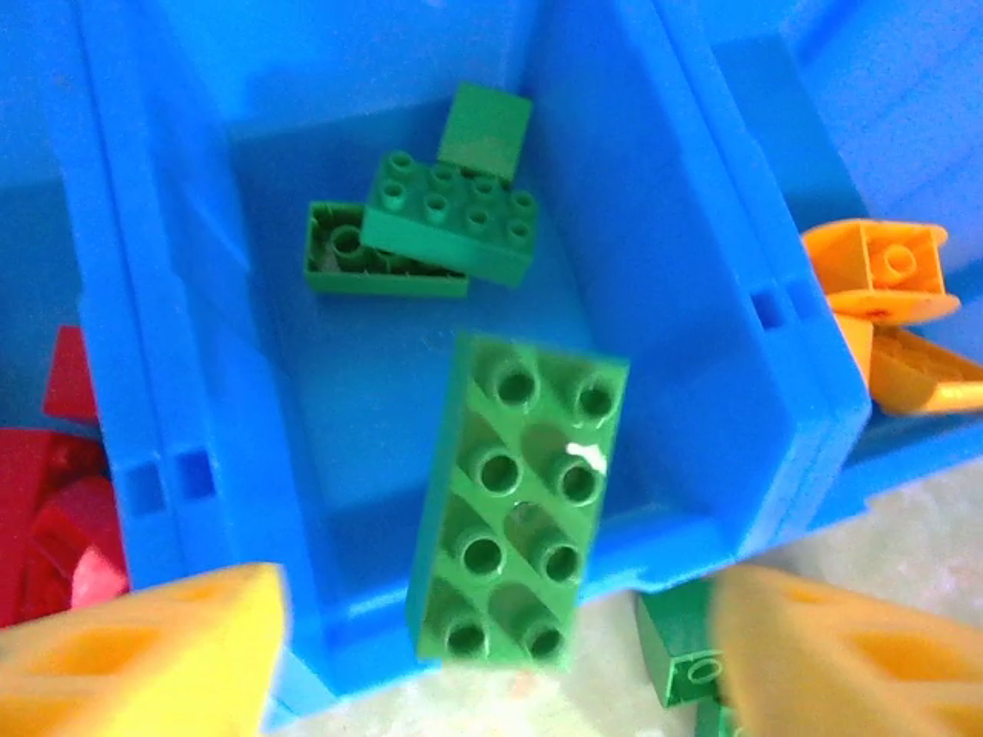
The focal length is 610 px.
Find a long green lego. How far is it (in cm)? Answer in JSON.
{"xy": [519, 499], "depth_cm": 10.6}
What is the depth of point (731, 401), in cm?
16.9
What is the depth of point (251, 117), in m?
0.25
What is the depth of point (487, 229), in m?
0.23
